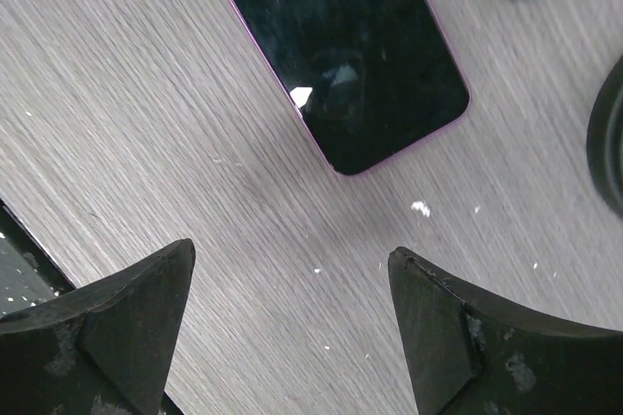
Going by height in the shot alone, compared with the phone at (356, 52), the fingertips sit lower.
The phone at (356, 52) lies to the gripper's right.
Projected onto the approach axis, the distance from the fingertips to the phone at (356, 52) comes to 7.5 centimetres.
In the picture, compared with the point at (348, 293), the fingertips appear higher.
